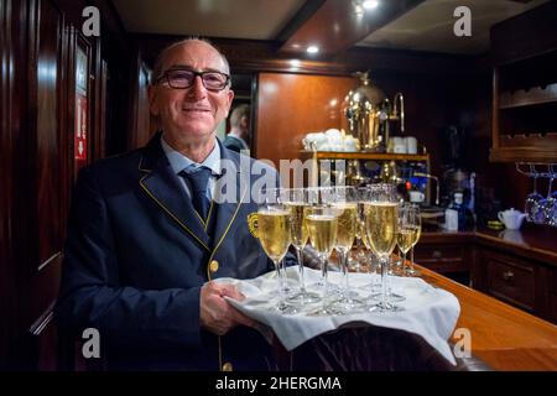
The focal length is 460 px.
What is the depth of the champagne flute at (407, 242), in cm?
124.6
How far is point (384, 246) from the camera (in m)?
1.08
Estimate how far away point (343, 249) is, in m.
1.09
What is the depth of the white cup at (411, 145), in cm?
387.1
